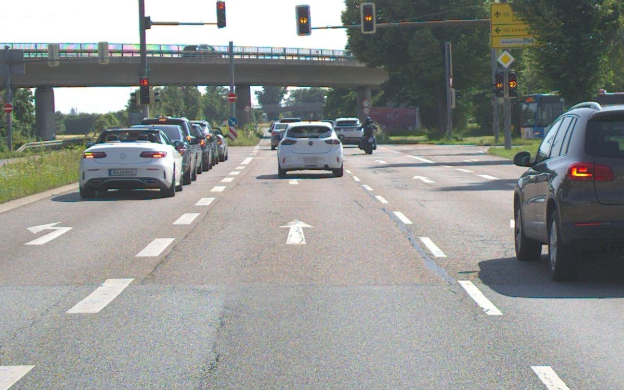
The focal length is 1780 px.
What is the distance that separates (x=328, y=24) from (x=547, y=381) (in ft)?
226

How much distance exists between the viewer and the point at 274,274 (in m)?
17.8

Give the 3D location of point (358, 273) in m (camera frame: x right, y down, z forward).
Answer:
(0.47, 0.79, 17.91)

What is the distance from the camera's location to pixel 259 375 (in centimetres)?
1069

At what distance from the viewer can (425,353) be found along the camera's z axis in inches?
467

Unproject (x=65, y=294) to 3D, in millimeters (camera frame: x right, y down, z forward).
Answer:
(-2211, 884, 16027)

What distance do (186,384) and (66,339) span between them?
2.31 metres

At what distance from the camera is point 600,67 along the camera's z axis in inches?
2562

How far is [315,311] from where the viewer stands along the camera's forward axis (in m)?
14.4

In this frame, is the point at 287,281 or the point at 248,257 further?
the point at 248,257

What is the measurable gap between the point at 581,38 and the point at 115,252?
149ft

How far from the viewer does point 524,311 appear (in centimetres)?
1441

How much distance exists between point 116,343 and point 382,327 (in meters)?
2.19

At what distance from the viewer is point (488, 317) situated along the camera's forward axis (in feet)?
45.8

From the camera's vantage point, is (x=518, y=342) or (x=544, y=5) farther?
(x=544, y=5)

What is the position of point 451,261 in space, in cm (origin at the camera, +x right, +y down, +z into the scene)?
(153, 73, 1960)

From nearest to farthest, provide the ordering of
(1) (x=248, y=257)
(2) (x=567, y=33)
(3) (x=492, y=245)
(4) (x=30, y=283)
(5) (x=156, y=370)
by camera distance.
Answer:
1. (5) (x=156, y=370)
2. (4) (x=30, y=283)
3. (1) (x=248, y=257)
4. (3) (x=492, y=245)
5. (2) (x=567, y=33)

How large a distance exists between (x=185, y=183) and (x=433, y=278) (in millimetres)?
17879

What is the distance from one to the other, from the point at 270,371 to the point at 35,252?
34.0 feet

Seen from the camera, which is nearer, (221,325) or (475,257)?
(221,325)

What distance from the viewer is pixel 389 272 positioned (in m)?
18.2

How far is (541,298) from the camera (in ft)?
51.0

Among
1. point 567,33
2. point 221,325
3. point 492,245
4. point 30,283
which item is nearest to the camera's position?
point 221,325
